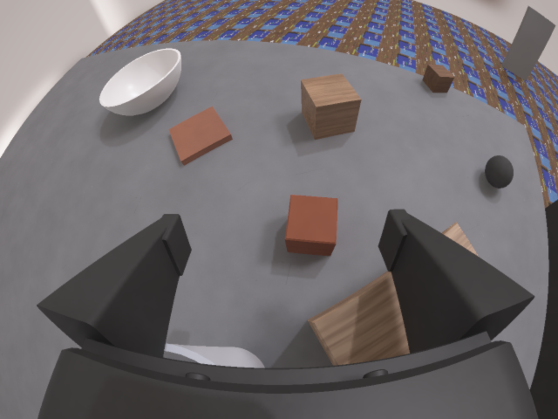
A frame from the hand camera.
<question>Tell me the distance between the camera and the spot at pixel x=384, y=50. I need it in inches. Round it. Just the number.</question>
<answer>66</answer>
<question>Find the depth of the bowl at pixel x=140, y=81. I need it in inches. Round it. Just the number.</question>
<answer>11</answer>
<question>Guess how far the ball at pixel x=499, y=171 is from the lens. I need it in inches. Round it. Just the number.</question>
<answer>6</answer>
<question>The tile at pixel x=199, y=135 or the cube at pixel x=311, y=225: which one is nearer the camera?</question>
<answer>cube</answer>
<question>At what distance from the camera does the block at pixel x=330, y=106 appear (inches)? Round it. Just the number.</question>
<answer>7</answer>
